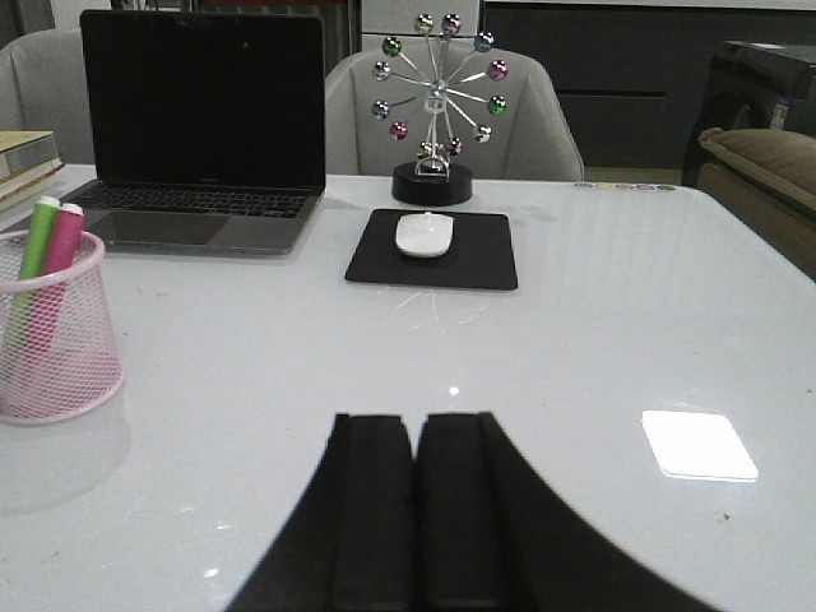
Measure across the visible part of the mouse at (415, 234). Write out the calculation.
Physical span ≈ 5.7 cm
Endpoints: (395, 234), (451, 234)
Span in pixels = 451 − 395 = 56 px
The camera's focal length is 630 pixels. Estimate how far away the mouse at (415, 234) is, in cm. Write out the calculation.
Depth = focal length × physical span ÷ span in pixels = 630 × 5.7 ÷ 56 = 64.1 cm
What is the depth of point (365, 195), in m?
0.816
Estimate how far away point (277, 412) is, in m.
0.410
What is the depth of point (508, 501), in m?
0.086
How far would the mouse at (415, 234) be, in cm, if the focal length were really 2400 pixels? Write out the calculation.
Depth = focal length × physical span ÷ span in pixels = 2400 × 5.7 ÷ 56 = 244.3 cm
